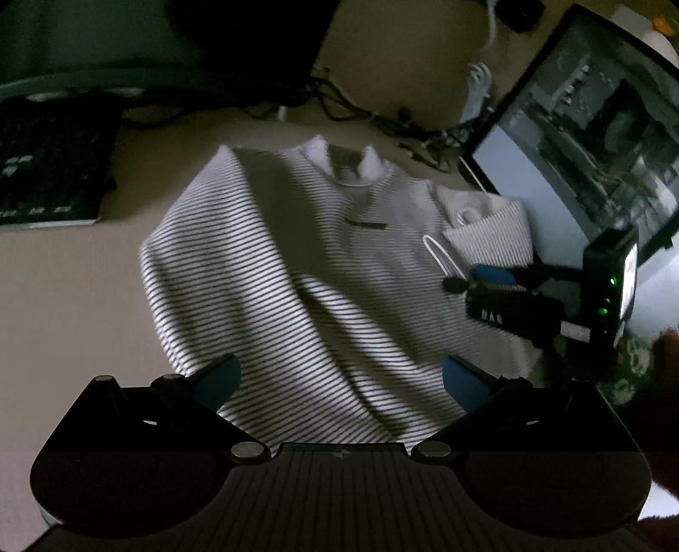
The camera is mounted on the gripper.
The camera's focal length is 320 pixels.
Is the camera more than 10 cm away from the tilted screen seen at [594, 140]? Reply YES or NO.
YES
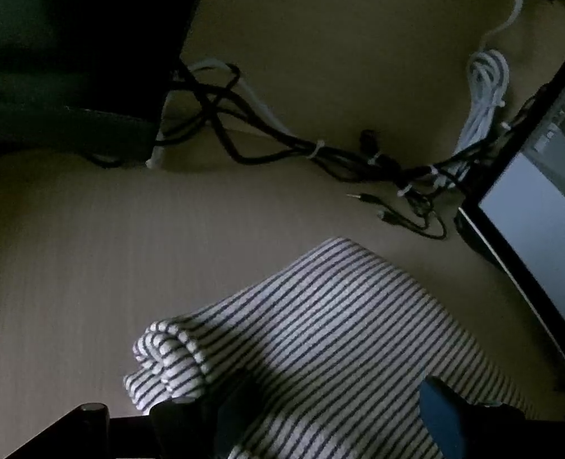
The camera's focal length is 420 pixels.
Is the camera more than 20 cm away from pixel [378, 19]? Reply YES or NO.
YES
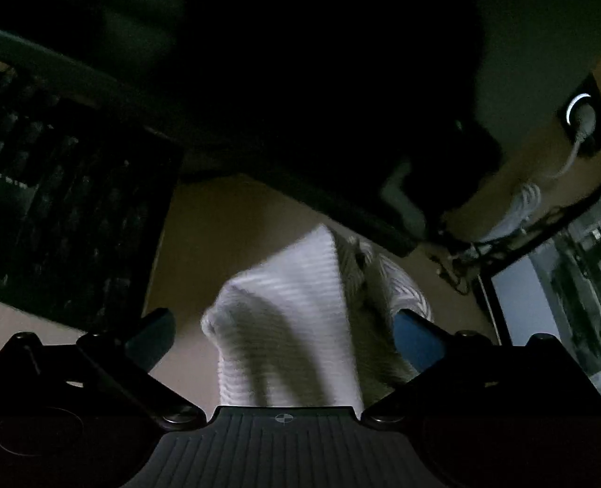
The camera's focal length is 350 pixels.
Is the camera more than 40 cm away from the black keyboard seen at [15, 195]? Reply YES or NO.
NO
